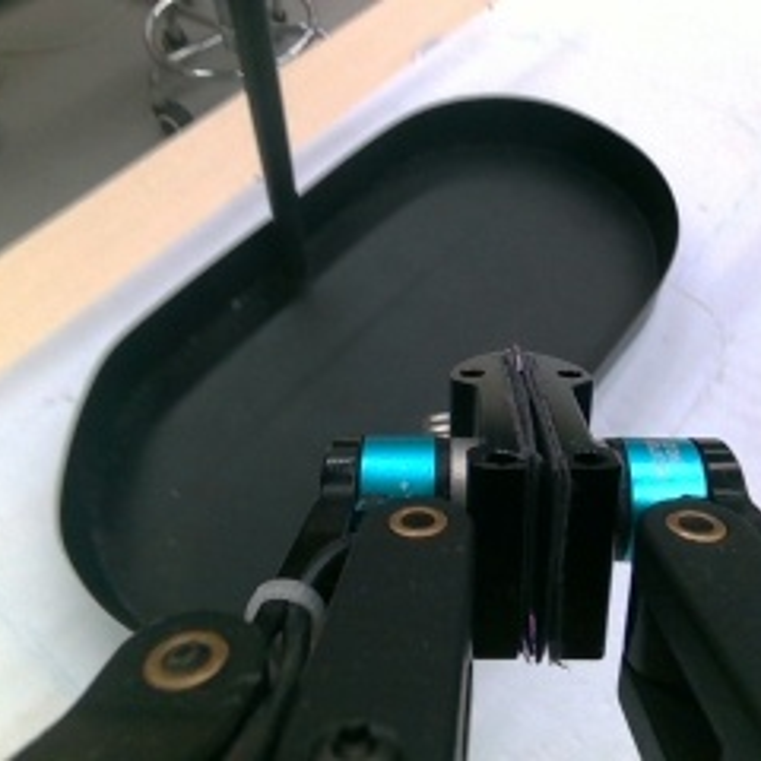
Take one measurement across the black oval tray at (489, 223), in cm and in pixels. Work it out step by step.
Physical span ≈ 29.7 cm
Edge pixels: (64, 535), (636, 152)
Apparent span = √((636 − 64)² + (535 − 152)²) = 688 px
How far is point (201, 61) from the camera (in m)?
1.429
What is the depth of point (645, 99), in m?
0.397
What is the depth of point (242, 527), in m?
0.259
